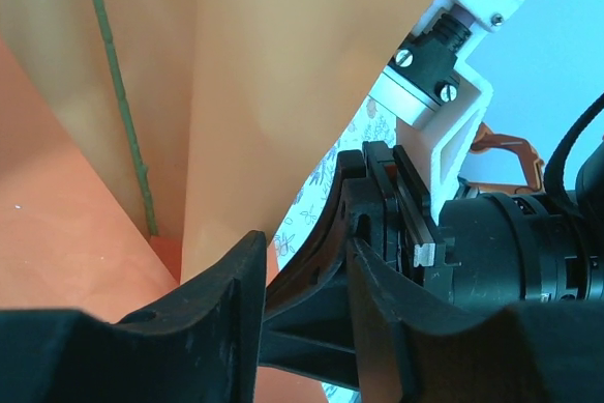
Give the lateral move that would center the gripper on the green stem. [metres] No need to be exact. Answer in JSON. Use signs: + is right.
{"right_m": -0.10}

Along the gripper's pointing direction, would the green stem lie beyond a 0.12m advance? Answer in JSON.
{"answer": false}

